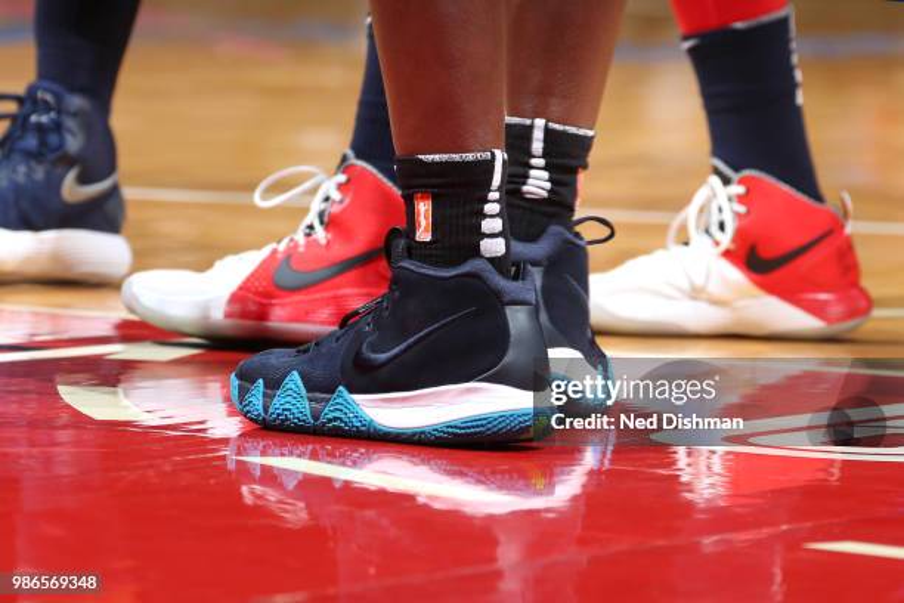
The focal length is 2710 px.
Am I right that the navy blue sneaker at (412, 364) is closer to the camera than the red and white sneaker at (285, 268), or not? Reply YES or NO. YES
Checking: how far is the navy blue sock at (755, 99) from my camera right now? 2.95 m.
Give me the depth of the blue patterned outsole at (367, 427). 2.25 m or so.
Any idea how far the navy blue sneaker at (412, 364) is from the red and white sneaker at (285, 268)? I get 0.51 m.
